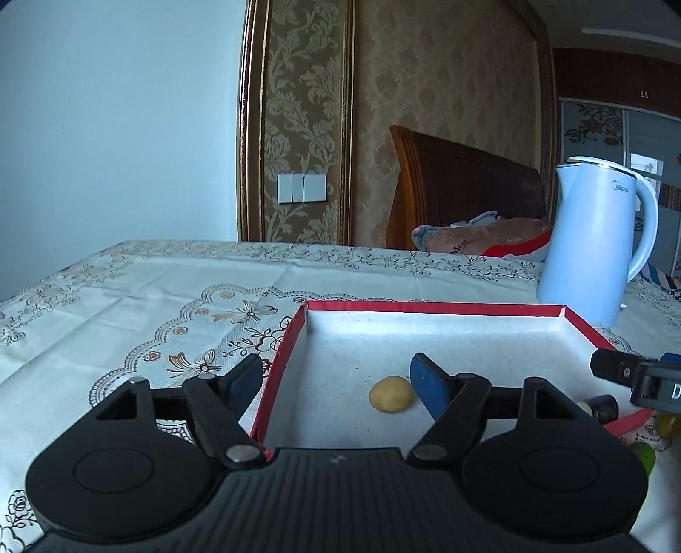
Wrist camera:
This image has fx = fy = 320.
- Do you think the surface at 508,212 or the surface at 566,269 is closer to the camera?
a. the surface at 508,212
b. the surface at 566,269
- b. the surface at 566,269
- What distance is the surface at 281,253 from the camera at?
a. 1.844 m
b. 0.607 m
c. 0.348 m
d. 1.058 m
- b. 0.607 m
- Compute the depth of the surface at 602,336 in camera coordinates.
a. 0.542 m
b. 0.246 m
c. 0.365 m
- b. 0.246 m
- What's the spatial distance between the surface at 281,253 and the surface at 290,59?
a. 0.318 m
b. 0.666 m
- b. 0.666 m
- I need to know which of the surface at 376,353 and the surface at 507,133 is farther from the camera.
a. the surface at 507,133
b. the surface at 376,353
- a. the surface at 507,133
- The surface at 290,59 is how far from the camera?
a. 1.189 m
b. 2.588 m
c. 1.754 m
d. 0.806 m
- d. 0.806 m
- From the surface at 507,133, how far is the surface at 376,353?
a. 1.058 m
b. 2.169 m
- b. 2.169 m
- Can you measure the surface at 566,269 to the surface at 508,212?
a. 2.962 m
b. 1.579 m
c. 10.422 m
d. 5.556 m
- b. 1.579 m
